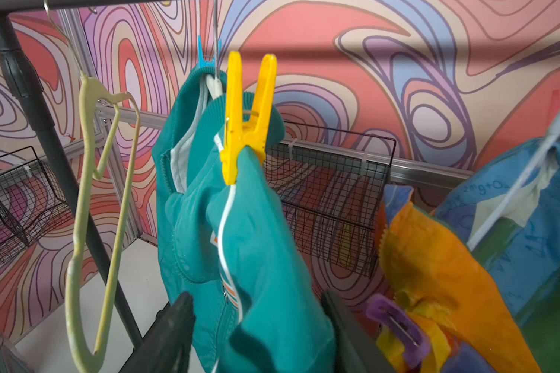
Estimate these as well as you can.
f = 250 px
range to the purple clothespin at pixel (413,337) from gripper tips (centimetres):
7.6
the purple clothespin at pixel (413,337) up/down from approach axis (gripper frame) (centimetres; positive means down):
2.8
